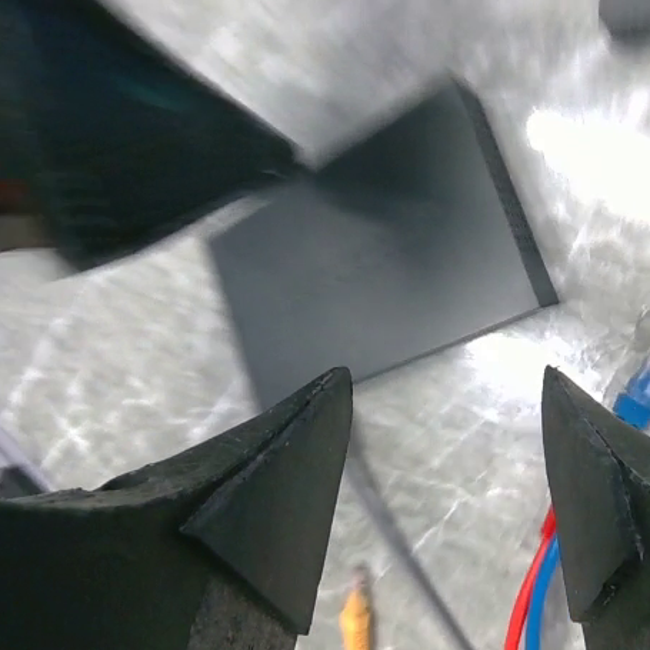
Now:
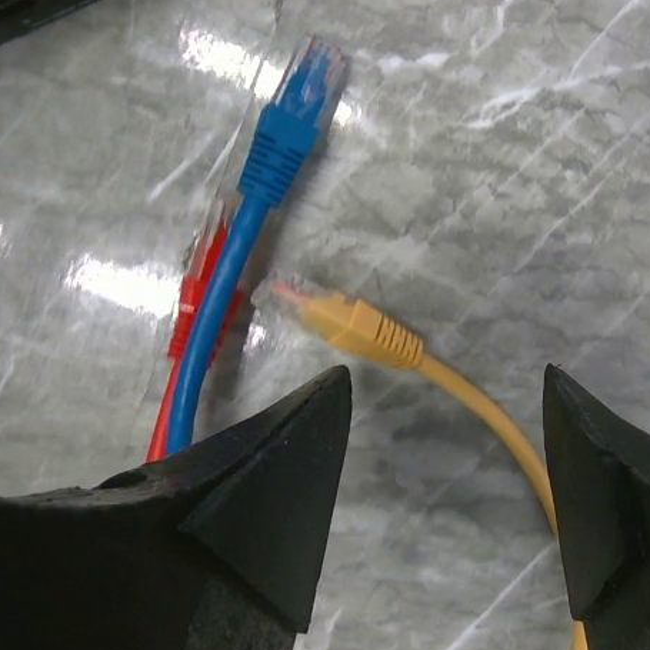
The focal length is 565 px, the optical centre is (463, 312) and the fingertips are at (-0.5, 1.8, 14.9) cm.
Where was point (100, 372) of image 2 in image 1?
[499, 521]
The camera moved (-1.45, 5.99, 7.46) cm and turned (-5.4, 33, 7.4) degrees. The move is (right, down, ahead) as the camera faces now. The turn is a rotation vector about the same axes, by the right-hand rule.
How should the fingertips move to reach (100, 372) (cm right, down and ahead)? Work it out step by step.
In image 1: (499, 521)
Lens distortion: small
Corrected for the turn = (499, 521) rotated by (5.4, -33, -7.4) degrees = (179, 499)
Parallax in y = 499 - 372 = 127 px
Pixels from centre = 499 - 312 = 187 px
Depth = (focal length * move down - pixels from centre * move ahead) / parallax = (565 * 5.99 - 187 * 7.46) / 127 = (3384.35 - 1395.02) / 127 = 1989.33 / 127 = 15.7 cm
Right of the camera: about -10.3 cm
Down from the camera: about 1.7 cm
Offset = (right, down, depth) - fingertips = (-10.3, 1.7, 15.7) - (-0.5, 1.8, 14.9) = (-9.8, -0.1, 0.8) cm
Is that point where the fingertips would close? no
